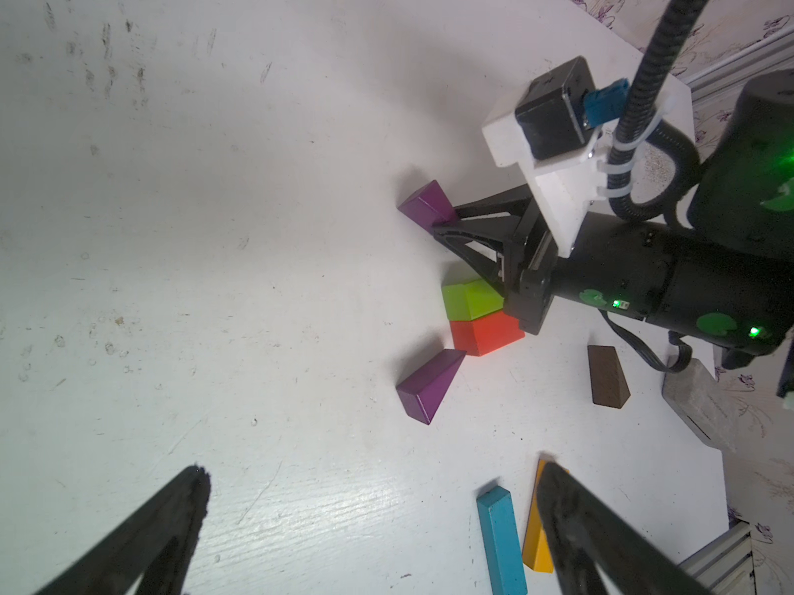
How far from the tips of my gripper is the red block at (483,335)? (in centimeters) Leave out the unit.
20.8
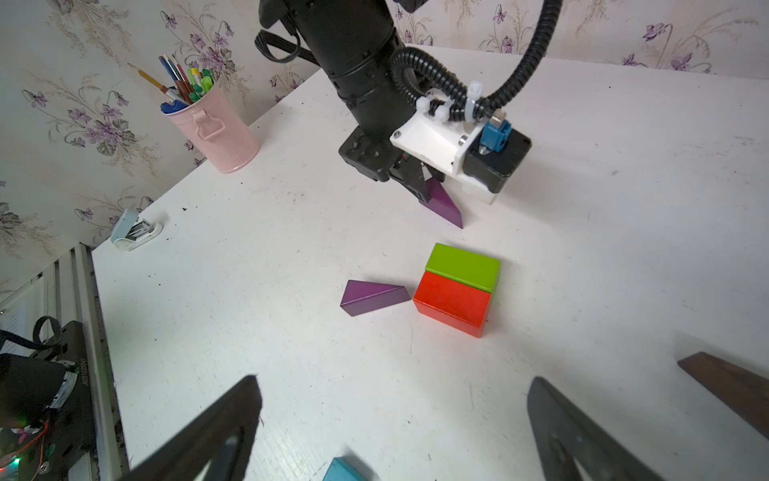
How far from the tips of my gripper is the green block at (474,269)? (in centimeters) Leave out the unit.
16.3
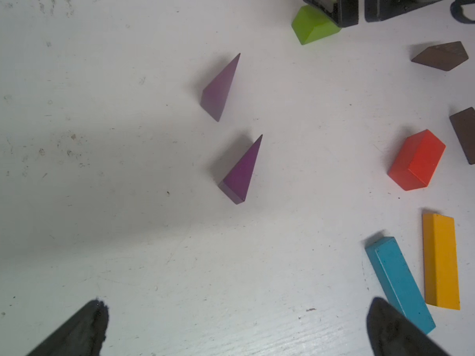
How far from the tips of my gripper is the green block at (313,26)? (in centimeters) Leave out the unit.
29.7
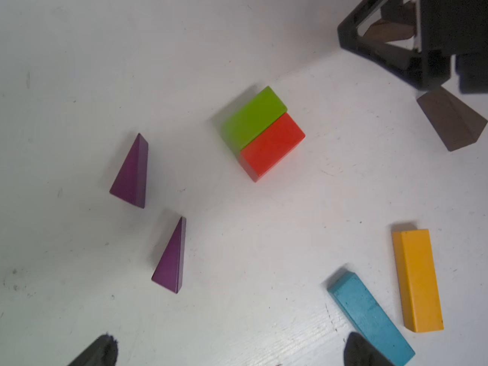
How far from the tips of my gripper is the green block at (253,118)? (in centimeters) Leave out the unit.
19.2
